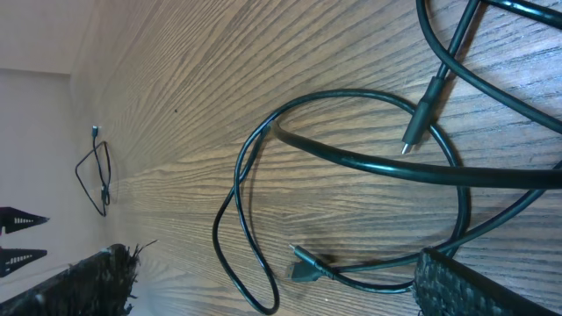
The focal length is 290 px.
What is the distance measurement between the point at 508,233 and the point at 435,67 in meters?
0.087

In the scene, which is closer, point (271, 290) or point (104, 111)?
point (271, 290)

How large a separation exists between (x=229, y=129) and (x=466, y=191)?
0.691 feet

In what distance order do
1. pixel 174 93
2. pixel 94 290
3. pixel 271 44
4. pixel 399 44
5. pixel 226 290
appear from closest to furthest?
pixel 94 290 < pixel 399 44 < pixel 271 44 < pixel 226 290 < pixel 174 93

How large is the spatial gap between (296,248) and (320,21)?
0.164 meters

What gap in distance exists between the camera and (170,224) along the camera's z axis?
441 millimetres

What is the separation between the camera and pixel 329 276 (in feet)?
0.629

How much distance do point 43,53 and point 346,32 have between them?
0.931m

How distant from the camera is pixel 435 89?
13.6 cm

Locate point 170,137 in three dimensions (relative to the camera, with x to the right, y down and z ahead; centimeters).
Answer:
(-15.0, -2.7, 39.7)

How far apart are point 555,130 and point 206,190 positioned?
30.5 centimetres

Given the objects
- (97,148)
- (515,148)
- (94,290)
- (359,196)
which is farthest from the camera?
(97,148)

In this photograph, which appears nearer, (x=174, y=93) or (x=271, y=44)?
(x=271, y=44)

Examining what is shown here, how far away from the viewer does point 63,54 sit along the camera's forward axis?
79.6cm

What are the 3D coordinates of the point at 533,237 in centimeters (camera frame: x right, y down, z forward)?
(11.4, 3.6, 12.6)

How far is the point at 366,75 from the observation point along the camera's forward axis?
0.174m

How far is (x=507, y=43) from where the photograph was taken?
12.4 cm

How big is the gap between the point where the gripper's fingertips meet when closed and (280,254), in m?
0.168

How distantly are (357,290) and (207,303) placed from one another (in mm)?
257

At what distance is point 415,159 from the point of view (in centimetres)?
15.9

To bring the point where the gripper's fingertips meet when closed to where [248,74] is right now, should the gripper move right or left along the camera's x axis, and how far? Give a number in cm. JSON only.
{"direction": "left", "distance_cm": 2.6}

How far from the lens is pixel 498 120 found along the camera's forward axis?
0.129 meters

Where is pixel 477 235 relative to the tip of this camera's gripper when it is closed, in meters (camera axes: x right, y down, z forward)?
(0.094, 0.003, 0.039)

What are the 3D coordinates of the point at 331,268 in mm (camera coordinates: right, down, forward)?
(37, 77, 197)

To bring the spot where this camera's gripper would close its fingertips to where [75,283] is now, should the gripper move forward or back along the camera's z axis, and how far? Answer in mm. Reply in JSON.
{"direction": "back", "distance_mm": 28}

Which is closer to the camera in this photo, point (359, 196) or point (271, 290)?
point (359, 196)

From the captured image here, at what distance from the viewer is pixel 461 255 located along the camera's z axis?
0.148 metres
